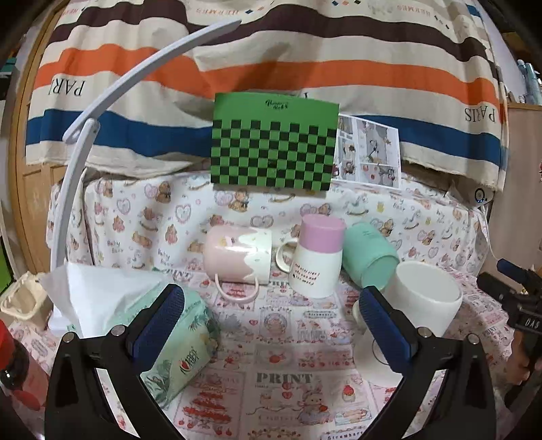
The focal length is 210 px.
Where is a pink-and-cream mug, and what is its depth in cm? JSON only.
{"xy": [239, 254], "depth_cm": 26.9}
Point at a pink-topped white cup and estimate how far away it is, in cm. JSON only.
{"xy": [318, 256], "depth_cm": 26.6}
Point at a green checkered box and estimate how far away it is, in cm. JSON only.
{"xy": [274, 149], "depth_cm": 27.2}
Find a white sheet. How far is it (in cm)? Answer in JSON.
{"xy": [102, 294], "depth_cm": 12.4}
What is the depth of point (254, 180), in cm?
28.9
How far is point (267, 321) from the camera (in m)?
0.236
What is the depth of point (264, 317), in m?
0.243
